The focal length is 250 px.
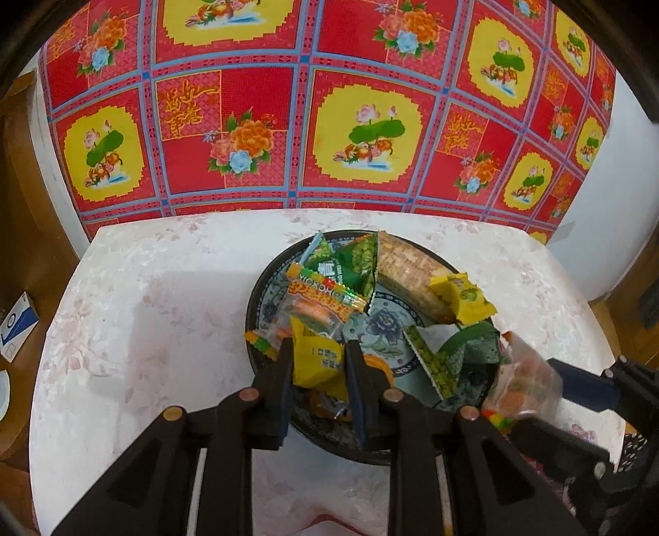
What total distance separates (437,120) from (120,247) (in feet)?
1.157

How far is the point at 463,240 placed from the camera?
0.845ft

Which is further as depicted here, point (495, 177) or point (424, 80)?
point (495, 177)

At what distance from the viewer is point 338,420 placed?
0.382ft

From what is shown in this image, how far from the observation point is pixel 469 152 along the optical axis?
243 millimetres

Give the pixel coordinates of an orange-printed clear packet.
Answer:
(325, 300)

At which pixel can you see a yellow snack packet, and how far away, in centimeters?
(317, 363), 11.0 centimeters

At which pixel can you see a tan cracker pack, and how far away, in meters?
[407,268], 0.176 meters

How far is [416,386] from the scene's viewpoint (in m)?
0.138

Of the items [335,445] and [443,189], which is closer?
[335,445]

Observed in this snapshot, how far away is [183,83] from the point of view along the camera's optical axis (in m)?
0.149

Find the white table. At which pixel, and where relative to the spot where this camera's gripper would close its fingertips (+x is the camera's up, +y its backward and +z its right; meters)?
(164,309), offset (0.014, -0.026, -0.111)

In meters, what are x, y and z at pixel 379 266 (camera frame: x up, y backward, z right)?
(0.010, -0.179, 0.044)

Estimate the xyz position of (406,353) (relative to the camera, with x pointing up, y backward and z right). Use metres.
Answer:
(-0.047, -0.154, 0.057)

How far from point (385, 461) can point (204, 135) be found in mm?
286

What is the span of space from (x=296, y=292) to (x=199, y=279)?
0.291 ft

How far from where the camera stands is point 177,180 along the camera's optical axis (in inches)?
8.79

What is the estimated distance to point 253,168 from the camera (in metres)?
0.235

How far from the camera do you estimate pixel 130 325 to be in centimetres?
14.2

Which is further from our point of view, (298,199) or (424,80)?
(298,199)

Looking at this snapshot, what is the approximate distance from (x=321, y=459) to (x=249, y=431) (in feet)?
0.229
